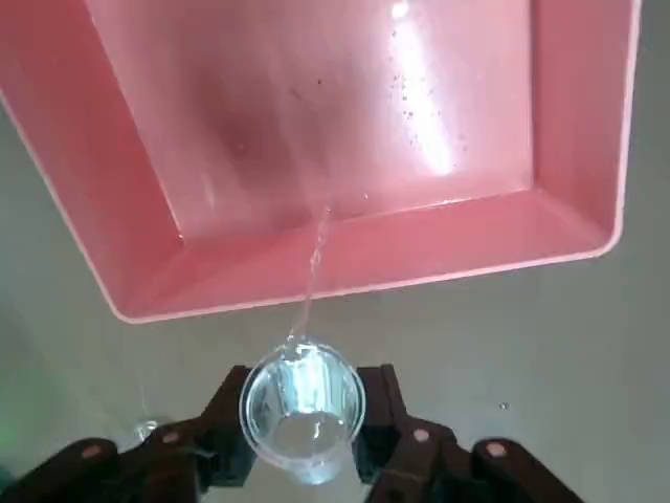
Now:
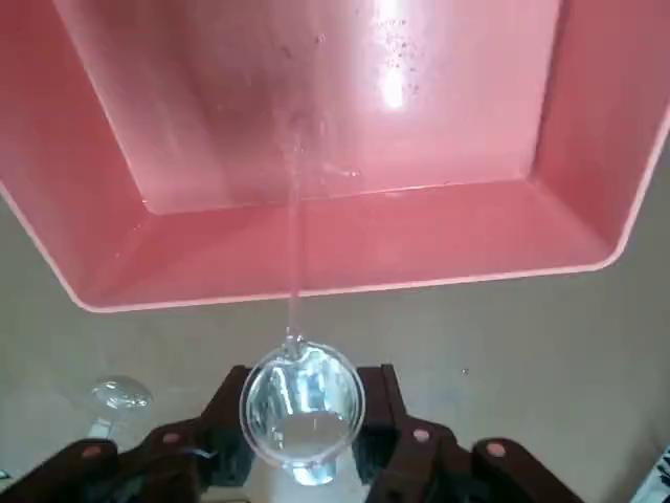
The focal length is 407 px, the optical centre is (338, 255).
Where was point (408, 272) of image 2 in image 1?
[414, 271]
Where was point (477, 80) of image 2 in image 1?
[467, 102]
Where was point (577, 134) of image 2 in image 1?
[564, 136]
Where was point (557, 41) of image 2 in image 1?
[535, 61]
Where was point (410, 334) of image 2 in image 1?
[438, 360]
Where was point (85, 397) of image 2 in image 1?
[127, 435]
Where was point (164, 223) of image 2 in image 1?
[198, 253]
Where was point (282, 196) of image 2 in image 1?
[301, 222]
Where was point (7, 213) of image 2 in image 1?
[69, 253]
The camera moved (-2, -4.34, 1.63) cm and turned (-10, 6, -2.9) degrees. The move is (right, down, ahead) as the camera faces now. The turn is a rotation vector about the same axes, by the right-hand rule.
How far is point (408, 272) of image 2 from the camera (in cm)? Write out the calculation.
In image 1: (414, 271)
Lens distortion: small
Corrected for the turn = (414, 271) rotated by (10, -6, 2.9) degrees = (372, 203)
Parallax in y = 203 - 272 = -69 px
Pixels from centre = 203 - 255 = -52 px
Depth = (focal length · move down - pixels from centre · move ahead) / parallax = (407 · (-4.34) - (-52) · 1.63) / (-69) = (-1766.38 - (-84.76)) / (-69) = -1681.62 / (-69) = 24.4 cm
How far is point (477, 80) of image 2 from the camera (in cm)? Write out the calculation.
In image 1: (467, 102)
Lens distortion: small
Corrected for the turn = (467, 102) rotated by (10, -6, 2.9) degrees = (440, 27)
Parallax in y = 27 - 80 = -53 px
Pixels from centre = 27 - 255 = -228 px
Depth = (focal length · move down - pixels from centre · move ahead) / parallax = (407 · (-4.34) - (-228) · 1.63) / (-53) = (-1766.38 - (-371.64)) / (-53) = -1394.74 / (-53) = 26.3 cm
